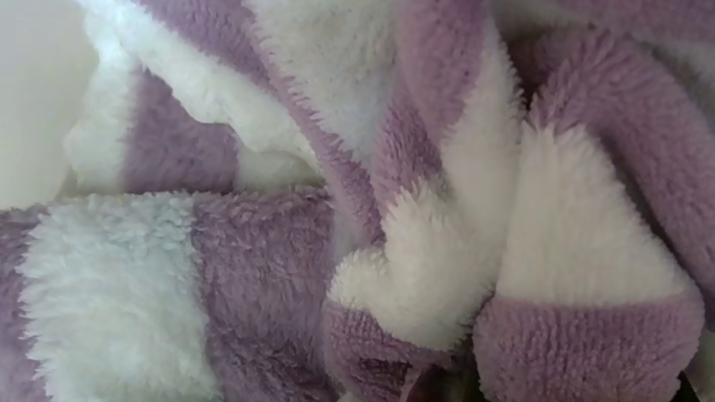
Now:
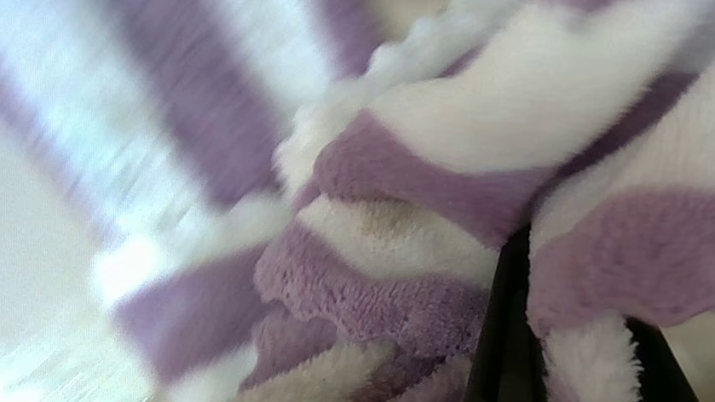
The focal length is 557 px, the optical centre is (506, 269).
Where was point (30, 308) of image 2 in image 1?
out of view
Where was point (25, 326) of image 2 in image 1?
out of view
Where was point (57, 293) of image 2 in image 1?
out of view
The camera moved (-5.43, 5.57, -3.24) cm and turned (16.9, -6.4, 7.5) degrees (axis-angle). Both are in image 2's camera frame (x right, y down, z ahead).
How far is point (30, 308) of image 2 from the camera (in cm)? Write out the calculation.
Match in image 1: out of view, so can't triangulate
Depth by eye ≈ 18.0 cm
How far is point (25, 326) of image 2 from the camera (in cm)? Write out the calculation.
Match in image 1: out of view, so can't triangulate
Depth by eye ≈ 18.1 cm
